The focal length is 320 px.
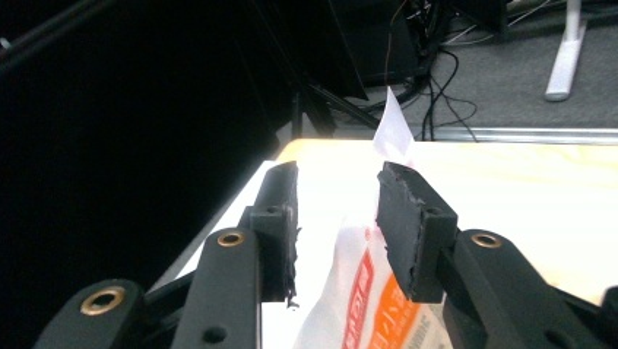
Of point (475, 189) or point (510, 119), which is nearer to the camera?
point (475, 189)

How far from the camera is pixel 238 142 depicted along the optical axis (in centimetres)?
139.8

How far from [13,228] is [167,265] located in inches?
18.55

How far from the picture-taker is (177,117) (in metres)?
1.160

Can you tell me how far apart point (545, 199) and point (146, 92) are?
112.3 centimetres

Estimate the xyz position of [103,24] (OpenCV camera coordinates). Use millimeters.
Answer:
(-615, -450, 939)

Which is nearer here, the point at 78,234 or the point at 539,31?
the point at 78,234

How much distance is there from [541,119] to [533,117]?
25mm

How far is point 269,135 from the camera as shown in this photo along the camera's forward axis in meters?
1.540

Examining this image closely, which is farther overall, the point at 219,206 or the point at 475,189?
the point at 219,206

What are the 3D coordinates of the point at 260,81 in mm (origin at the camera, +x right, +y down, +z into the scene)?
(-221, -428, 1454)

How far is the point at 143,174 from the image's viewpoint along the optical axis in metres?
1.084

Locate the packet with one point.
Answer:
(363,291)

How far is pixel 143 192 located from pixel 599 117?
1.563 metres

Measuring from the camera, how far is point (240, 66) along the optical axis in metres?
1.359

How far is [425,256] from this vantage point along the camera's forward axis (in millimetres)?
80

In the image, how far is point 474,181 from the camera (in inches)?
14.48

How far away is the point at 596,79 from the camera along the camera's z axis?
1170mm
